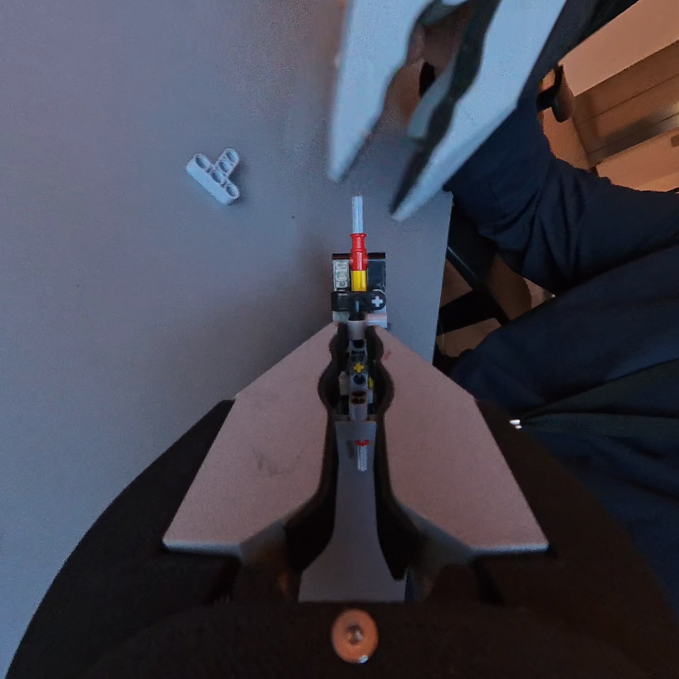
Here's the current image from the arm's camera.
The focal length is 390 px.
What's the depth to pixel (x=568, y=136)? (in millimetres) 4409 millimetres
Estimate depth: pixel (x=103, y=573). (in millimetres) 60 millimetres
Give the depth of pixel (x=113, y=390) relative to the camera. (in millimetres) 141 millimetres
